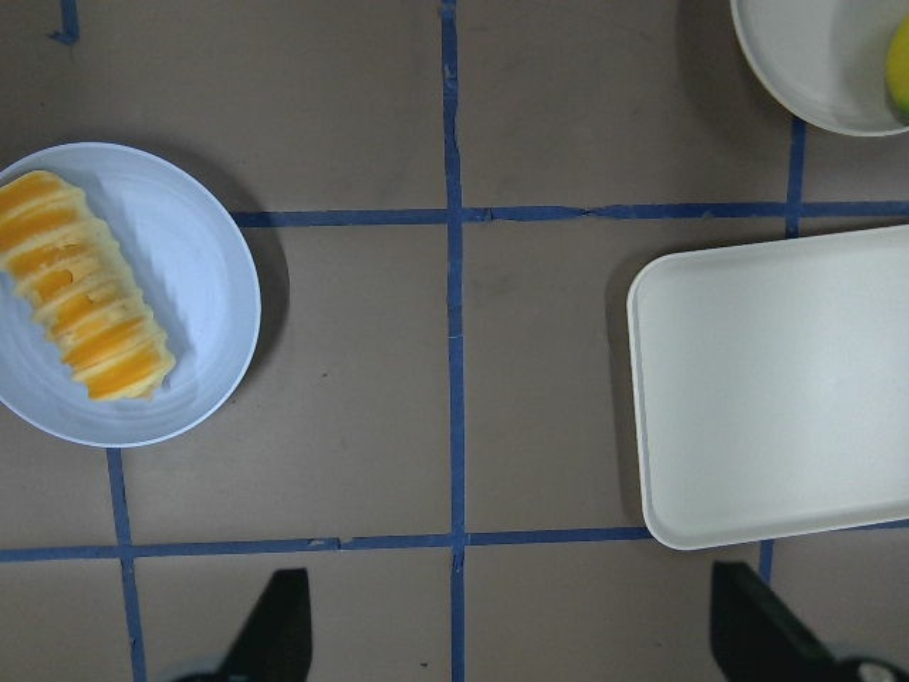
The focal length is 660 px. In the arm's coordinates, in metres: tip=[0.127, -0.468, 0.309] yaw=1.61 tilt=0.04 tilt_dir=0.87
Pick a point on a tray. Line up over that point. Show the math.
Tray: at (771, 347)
Spot straight below the gripper: (461, 368)
Offset right in the image ≈ 0.227 m
Offset up in the image ≈ 0.010 m
Image right, in the arm's axes = (cos(yaw), sin(yaw)) = (cos(1.61), sin(1.61)) = (-0.039, 0.999)
Image up, in the arm's axes = (-sin(yaw), cos(yaw)) = (-0.999, -0.039)
Move = offset right * image right + offset up * image up = 0.227 * (-0.039, 0.999) + 0.010 * (-0.999, -0.039) = (-0.019, 0.226) m
Goal = tip + move = (0.127, -0.468) + (-0.019, 0.226) = (0.108, -0.242) m
Distance to move = sqrt((-0.019)^2 + 0.226^2) = 0.227 m
Already lined up (within 0.02 m)? 0.227 >= 0.02, so no
